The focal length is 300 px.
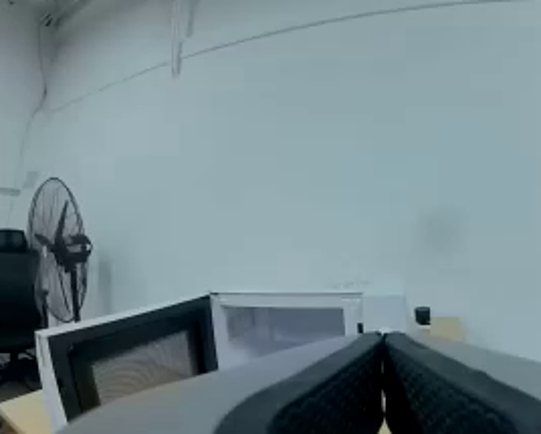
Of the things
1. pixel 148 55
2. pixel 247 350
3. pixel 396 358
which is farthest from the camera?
pixel 148 55

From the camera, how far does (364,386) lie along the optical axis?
0.090 metres

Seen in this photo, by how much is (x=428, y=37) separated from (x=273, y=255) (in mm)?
1216

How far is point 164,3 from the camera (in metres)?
1.860

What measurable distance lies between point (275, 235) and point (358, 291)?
0.843 meters

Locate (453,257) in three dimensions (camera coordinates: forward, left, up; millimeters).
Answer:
(1025, -687, -173)

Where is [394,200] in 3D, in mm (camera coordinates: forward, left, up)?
(1143, -489, 60)

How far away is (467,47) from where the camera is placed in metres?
0.995

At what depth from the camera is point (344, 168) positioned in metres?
1.248

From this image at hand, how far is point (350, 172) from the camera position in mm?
1235

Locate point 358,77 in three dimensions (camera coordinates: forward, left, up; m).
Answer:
(1.230, -0.364, 0.624)

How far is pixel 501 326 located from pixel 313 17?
65.69 inches

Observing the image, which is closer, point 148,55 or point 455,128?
point 455,128

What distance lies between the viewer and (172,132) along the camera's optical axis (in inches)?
67.62

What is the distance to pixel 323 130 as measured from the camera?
4.258 ft

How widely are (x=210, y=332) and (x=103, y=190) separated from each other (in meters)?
1.663

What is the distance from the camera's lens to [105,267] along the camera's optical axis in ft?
6.452

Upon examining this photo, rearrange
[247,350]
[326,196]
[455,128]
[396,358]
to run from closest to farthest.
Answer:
1. [396,358]
2. [247,350]
3. [455,128]
4. [326,196]

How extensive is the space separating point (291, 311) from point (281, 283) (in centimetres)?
47.2

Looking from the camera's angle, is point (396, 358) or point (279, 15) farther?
point (279, 15)

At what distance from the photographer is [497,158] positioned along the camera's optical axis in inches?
37.10

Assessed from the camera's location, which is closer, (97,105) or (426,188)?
(426,188)

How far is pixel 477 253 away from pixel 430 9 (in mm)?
1137
